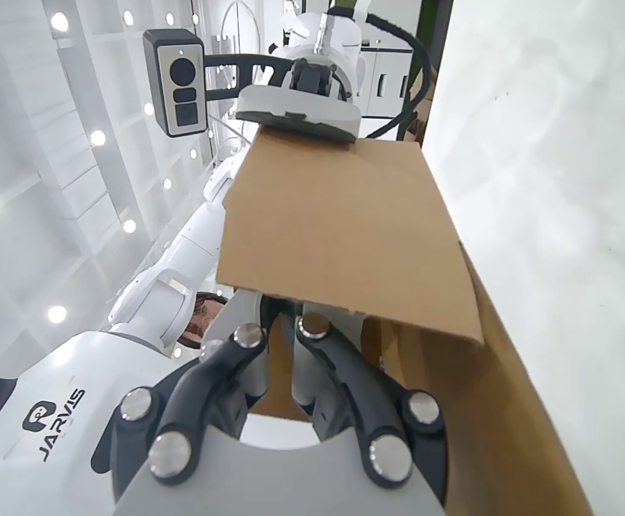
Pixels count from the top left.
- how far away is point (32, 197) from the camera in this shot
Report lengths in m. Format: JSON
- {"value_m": 3.192}
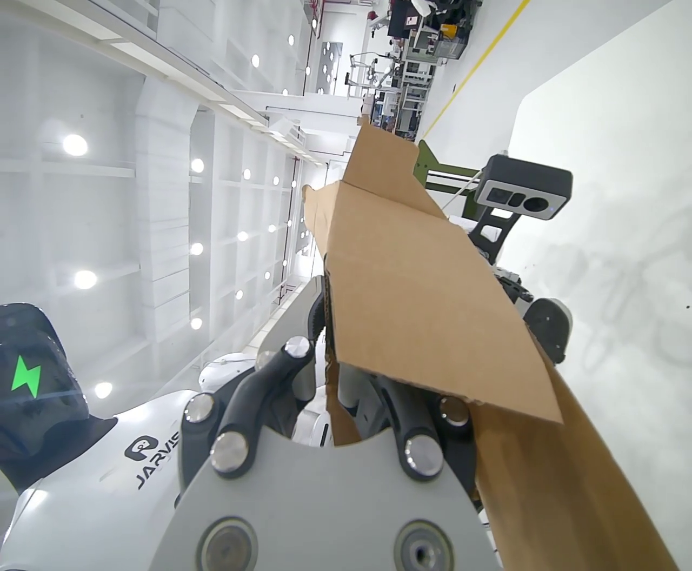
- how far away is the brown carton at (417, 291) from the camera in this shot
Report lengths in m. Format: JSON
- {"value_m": 0.091}
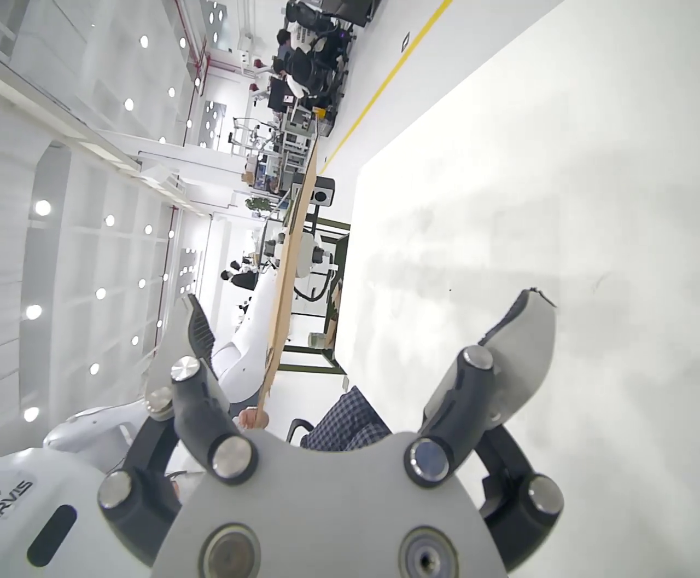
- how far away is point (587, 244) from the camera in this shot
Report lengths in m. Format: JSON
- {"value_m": 0.211}
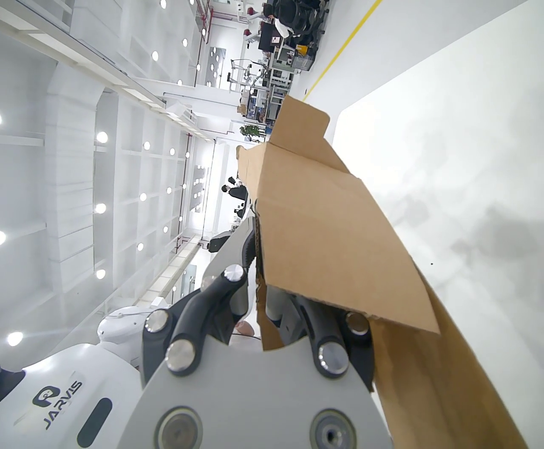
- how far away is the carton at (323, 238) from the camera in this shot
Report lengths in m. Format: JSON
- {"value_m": 0.083}
